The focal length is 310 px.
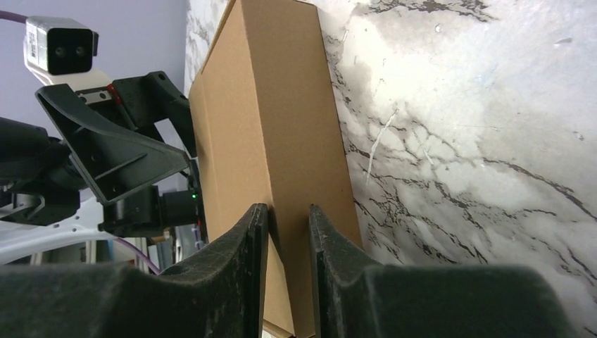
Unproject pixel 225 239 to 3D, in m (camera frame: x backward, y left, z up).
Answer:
(-0.097, 0.024, -0.022)

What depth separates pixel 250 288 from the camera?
90 mm

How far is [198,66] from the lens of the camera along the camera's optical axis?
491 millimetres

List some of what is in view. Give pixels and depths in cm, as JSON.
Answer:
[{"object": "box", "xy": [281, 127], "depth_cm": 15.5}]

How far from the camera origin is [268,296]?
15.6 centimetres

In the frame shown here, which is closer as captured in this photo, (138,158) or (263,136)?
(263,136)

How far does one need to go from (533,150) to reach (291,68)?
0.116 meters

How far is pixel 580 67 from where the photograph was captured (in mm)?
80

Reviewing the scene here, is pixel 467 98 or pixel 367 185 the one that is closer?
pixel 467 98

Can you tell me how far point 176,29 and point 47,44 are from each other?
39.5cm

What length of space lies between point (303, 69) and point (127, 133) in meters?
0.154

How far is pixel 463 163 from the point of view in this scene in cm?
11.1

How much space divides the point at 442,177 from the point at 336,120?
73mm

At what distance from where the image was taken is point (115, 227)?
0.454 m

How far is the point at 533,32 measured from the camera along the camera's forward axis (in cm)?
8.9

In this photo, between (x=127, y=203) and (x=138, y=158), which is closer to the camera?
(x=138, y=158)

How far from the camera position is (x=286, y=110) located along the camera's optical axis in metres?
0.158

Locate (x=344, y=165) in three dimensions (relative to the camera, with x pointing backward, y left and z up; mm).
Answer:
(-171, -25, 3)
